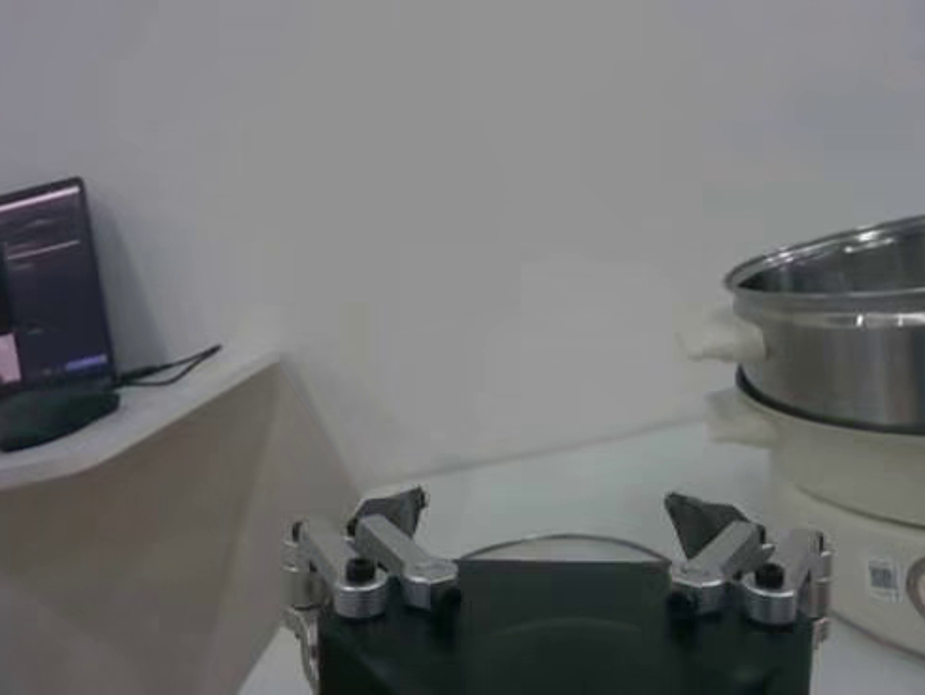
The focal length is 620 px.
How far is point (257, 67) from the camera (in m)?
0.728
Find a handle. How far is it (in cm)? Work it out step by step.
Position in the image: (723, 339)
Opposite edges: (678, 335), (761, 335)
Size in the image = 761 − 678 = 83 px
True size ≈ 5.5 cm
Distance = focal length × true size ÷ size in the image = 620 × 5.5 ÷ 83 = 41.1 cm
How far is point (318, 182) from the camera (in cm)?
74.9
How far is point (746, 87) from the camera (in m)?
0.694
